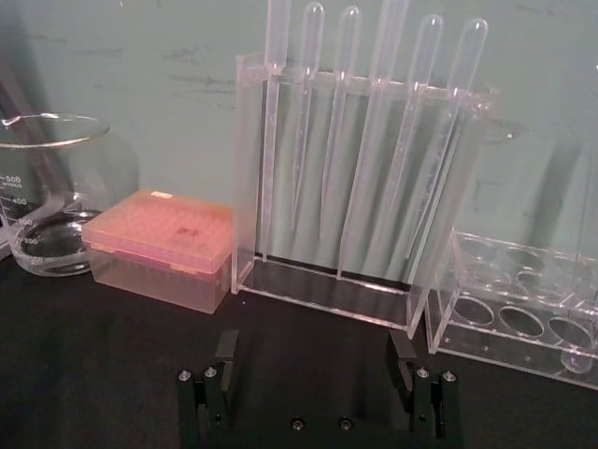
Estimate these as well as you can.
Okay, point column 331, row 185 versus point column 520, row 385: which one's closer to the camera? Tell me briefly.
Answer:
Point column 520, row 385 is closer.
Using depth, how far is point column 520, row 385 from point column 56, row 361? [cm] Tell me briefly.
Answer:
Around 31.7 centimetres, point to point.
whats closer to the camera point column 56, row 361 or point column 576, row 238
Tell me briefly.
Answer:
Point column 56, row 361 is in front.
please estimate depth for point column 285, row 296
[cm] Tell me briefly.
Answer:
Roughly 31.7 centimetres.
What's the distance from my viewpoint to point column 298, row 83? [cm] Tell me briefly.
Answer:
Somewhere near 27.5 centimetres.
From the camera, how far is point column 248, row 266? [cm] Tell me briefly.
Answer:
I'd say 34.0 centimetres.
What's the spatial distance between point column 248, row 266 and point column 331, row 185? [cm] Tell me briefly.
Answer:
About 10.6 centimetres apart.
